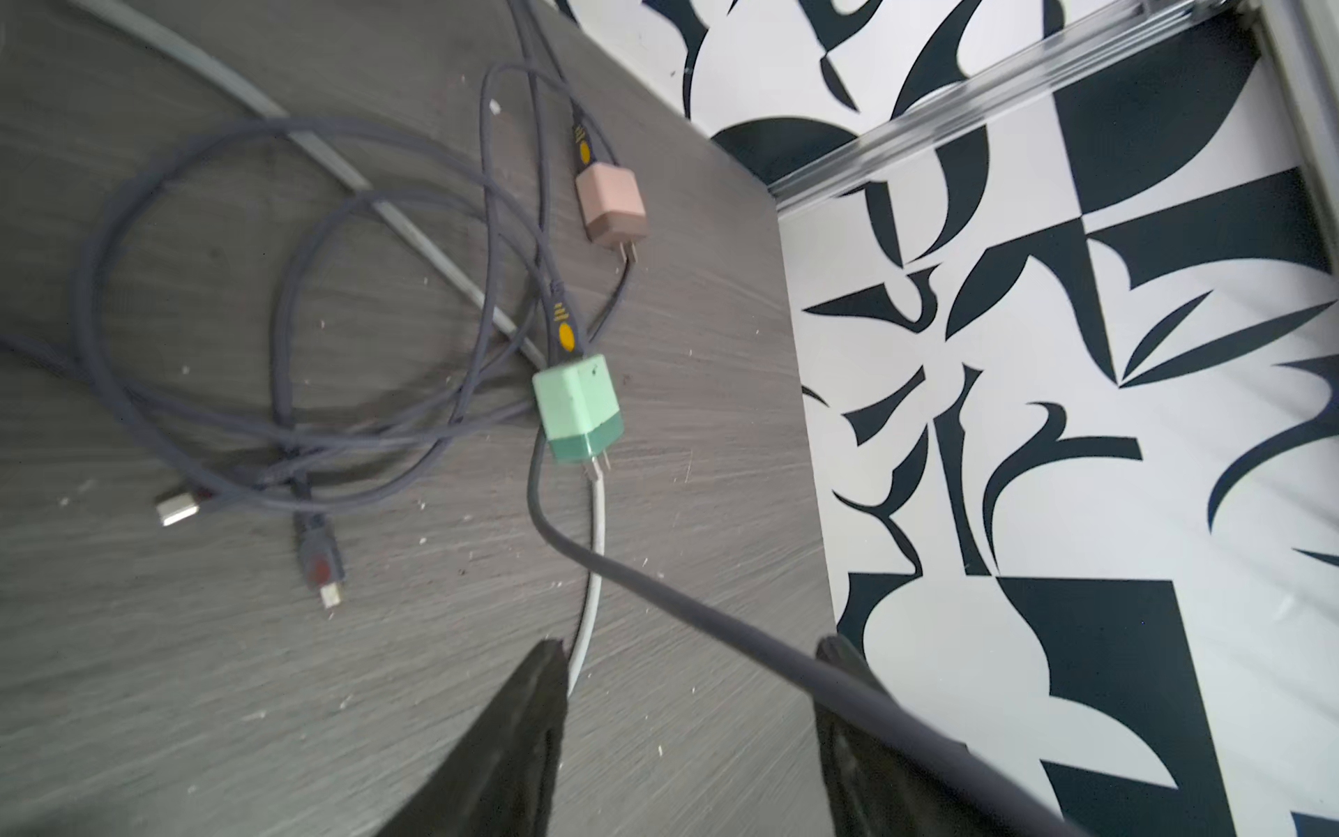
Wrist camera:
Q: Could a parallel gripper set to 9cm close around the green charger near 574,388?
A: Yes.
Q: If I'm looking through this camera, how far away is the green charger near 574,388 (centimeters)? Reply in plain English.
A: Roughly 24.0cm from the viewpoint.
